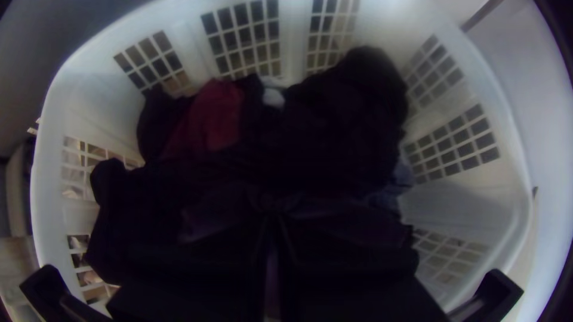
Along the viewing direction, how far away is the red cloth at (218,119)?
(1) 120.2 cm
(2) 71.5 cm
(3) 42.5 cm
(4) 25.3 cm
(4) 25.3 cm
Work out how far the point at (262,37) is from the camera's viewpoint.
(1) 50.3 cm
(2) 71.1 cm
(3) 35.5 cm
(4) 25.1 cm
(4) 25.1 cm
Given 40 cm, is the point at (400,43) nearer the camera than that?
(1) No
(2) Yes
(2) Yes
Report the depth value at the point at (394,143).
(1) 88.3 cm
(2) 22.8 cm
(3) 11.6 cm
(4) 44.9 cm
(2) 22.8 cm
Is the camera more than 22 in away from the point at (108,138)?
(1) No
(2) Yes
(1) No
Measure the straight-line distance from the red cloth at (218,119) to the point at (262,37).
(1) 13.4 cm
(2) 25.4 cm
(1) 13.4 cm
